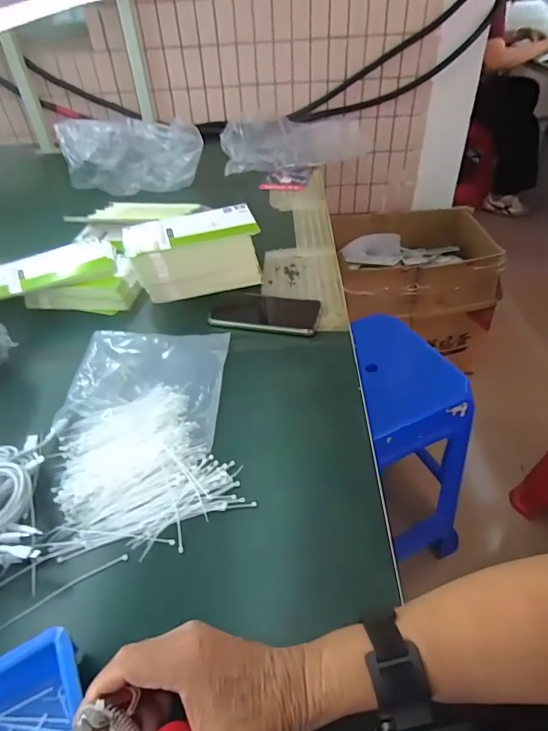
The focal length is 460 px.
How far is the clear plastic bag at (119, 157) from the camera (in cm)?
99.4
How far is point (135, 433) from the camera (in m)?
0.535
